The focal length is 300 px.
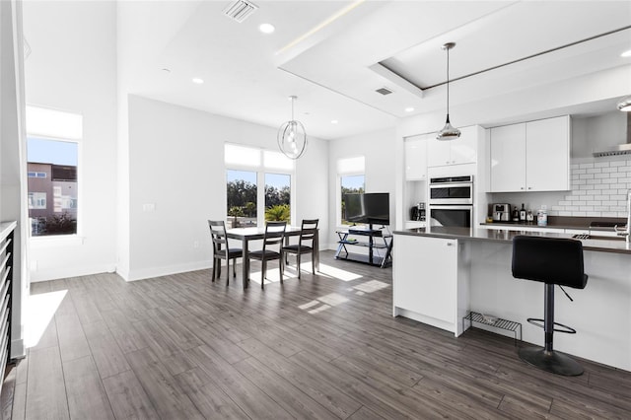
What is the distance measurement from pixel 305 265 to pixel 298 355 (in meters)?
3.42

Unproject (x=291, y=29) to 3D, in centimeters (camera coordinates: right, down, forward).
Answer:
(-22, -167, 274)

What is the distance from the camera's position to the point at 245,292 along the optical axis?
13.4 ft

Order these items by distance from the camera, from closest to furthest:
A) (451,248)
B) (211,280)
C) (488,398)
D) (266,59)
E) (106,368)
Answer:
(488,398) < (106,368) < (451,248) < (266,59) < (211,280)

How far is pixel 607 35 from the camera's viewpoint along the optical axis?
2.81 meters

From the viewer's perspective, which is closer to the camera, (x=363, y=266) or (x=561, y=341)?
(x=561, y=341)

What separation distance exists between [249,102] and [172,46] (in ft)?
5.79

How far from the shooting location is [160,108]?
5004 mm

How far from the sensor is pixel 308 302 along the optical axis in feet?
12.1

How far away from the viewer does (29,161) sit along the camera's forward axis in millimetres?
4625

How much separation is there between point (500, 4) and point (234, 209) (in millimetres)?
5218

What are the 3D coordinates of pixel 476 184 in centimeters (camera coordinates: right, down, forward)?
(246, -38, 452)

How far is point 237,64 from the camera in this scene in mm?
3529

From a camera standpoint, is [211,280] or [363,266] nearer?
[211,280]

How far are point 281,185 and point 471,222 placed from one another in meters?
4.18

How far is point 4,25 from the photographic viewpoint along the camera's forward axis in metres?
1.80

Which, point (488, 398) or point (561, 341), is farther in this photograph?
point (561, 341)

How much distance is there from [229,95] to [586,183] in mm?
5328

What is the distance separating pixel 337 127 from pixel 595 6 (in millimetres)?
4494

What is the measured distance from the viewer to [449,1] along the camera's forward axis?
2.29m

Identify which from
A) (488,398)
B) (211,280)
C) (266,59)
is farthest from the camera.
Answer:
(211,280)

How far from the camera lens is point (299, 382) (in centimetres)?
204

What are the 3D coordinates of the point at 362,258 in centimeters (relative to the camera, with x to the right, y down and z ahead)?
(101, 105, 639)
